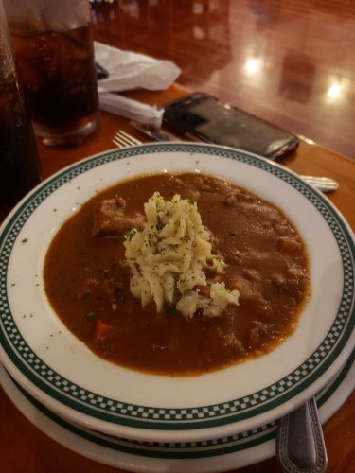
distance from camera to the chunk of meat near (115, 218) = 20.0 in
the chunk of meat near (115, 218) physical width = 1.4 in
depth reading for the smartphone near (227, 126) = 24.6 in
